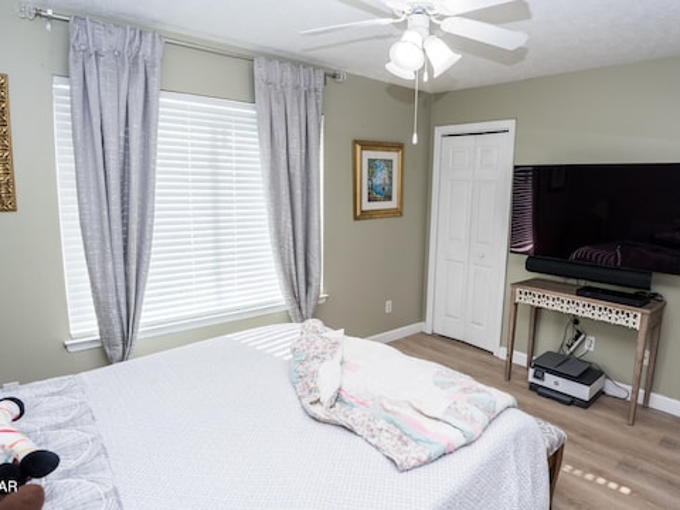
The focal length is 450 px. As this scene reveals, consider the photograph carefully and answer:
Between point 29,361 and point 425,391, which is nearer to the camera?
point 425,391

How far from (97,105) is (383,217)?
233cm

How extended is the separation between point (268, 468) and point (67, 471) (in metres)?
0.61

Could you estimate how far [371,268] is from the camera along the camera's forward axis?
13.4 feet

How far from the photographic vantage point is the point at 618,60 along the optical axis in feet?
9.52

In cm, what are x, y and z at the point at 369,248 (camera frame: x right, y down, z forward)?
(27, -6, 403)

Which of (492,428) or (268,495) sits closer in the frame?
(268,495)

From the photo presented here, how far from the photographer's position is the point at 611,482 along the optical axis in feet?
7.50

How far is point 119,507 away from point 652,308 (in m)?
3.00

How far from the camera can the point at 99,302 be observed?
106 inches

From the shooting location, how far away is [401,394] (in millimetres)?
1804

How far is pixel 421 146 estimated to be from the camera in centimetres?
431

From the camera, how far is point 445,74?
3484 millimetres

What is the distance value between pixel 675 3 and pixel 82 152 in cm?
307

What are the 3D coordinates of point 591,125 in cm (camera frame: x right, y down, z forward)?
(190, -98, 321)

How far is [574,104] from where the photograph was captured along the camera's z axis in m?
3.29

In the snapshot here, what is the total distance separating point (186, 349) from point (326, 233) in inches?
61.6

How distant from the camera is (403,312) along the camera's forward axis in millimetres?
4458

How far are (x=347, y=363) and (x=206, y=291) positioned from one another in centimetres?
150

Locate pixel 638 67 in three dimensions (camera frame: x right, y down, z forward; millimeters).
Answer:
(2073, -1306, 2922)

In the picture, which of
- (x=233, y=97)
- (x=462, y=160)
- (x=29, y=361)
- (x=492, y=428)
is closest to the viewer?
(x=492, y=428)

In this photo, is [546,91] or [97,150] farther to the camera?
[546,91]

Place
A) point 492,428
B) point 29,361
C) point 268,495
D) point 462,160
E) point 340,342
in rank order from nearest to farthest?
point 268,495, point 492,428, point 340,342, point 29,361, point 462,160
